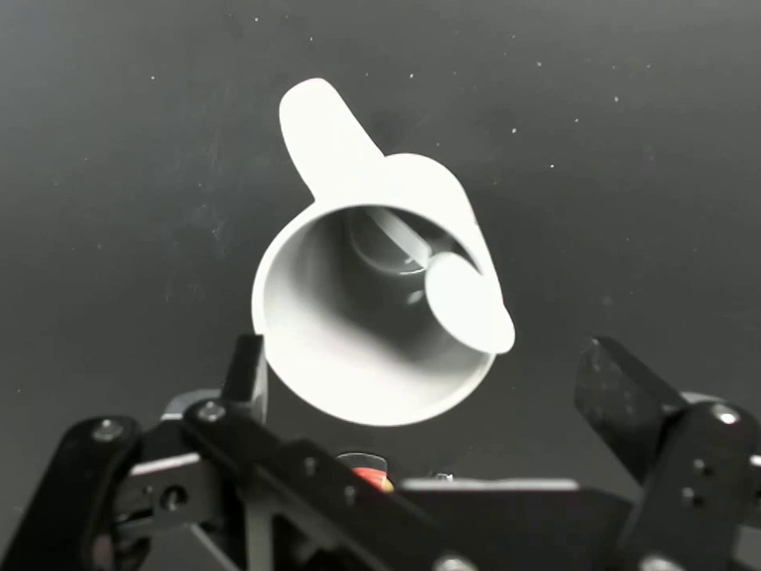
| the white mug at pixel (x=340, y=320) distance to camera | 0.266 m. |
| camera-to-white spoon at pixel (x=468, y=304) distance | 0.193 m. |
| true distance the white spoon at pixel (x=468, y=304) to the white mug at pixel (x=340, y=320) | 0.083 m. |
